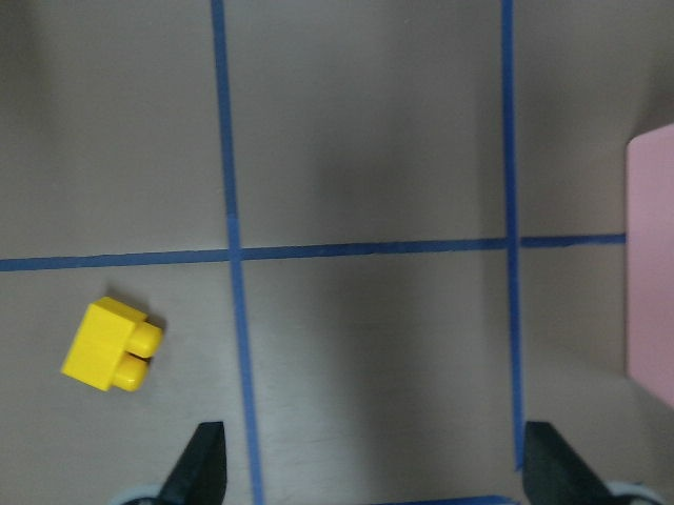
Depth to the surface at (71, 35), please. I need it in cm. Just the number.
39.1
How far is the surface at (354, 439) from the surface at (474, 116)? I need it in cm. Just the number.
30.7
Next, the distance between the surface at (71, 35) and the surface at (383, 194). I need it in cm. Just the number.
28.5
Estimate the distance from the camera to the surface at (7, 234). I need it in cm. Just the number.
40.1
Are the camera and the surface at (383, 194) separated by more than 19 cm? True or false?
True
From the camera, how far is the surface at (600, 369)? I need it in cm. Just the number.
45.7
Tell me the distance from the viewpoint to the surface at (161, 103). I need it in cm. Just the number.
40.2
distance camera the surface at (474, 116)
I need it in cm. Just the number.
42.8
